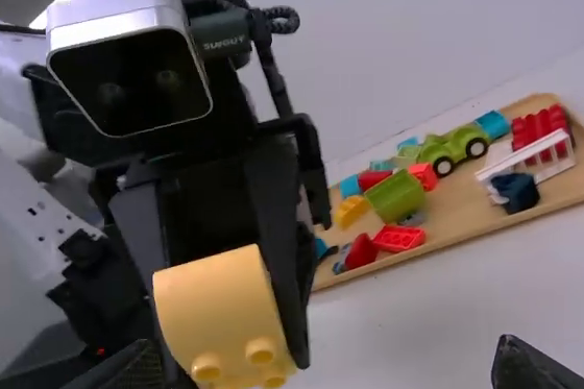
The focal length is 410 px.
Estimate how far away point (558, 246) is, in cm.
35.8
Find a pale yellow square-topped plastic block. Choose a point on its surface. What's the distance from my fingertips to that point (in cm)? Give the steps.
Where the fingertips would meet: at (325, 360), depth ≈ 9.5 cm
Pale yellow square-topped plastic block: at (218, 314), depth ≈ 11.8 cm
Forward = object depth − fingertip depth = 11.8 − 9.5 = 2.3 cm
Right of the fingertips ≈ -3.1 cm
Down from the fingertips ≈ -0.5 cm
Straight-line distance = √(forward² + right² + down²) = √(2.3² + (-3.1)² + (-0.5)²) = 3.9 cm
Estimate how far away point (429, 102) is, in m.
0.761
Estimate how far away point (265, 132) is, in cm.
18.9
